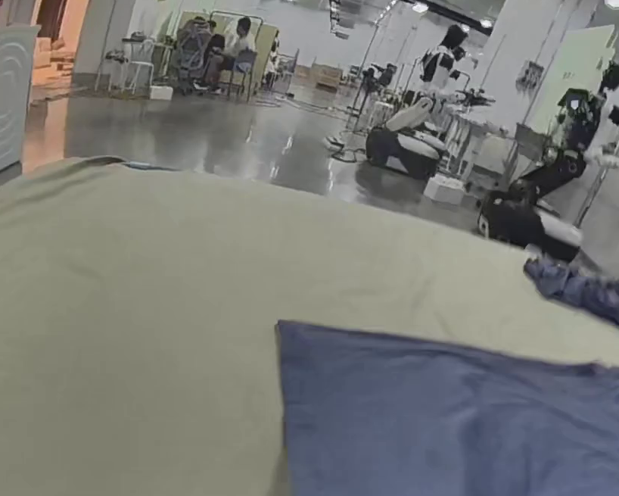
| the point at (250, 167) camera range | 318.4 cm |
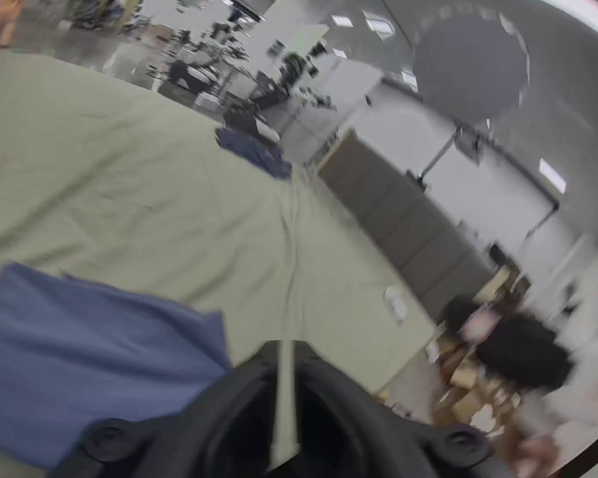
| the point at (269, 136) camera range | 262.2 cm |
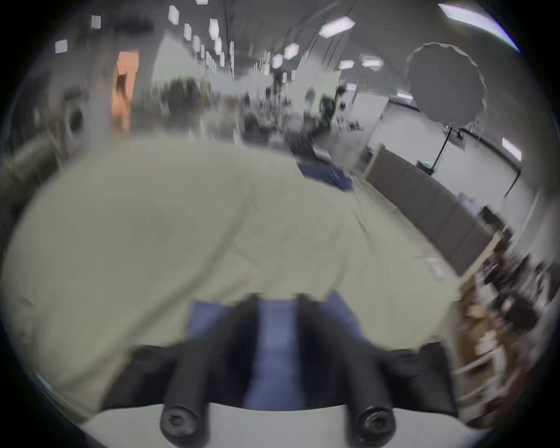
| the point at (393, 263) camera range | 46.4 cm |
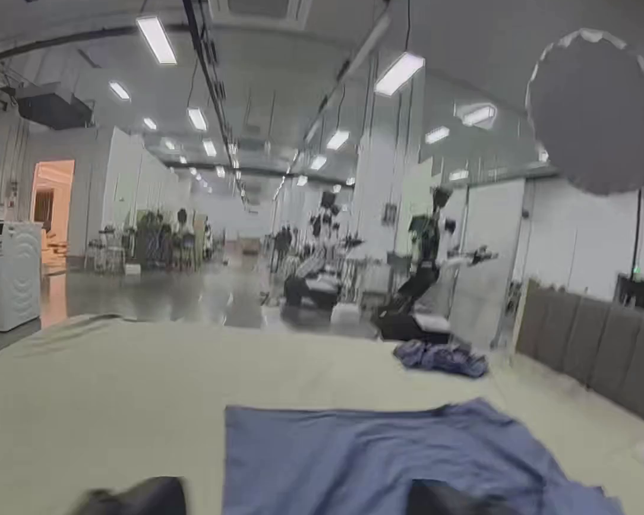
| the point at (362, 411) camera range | 65.2 cm |
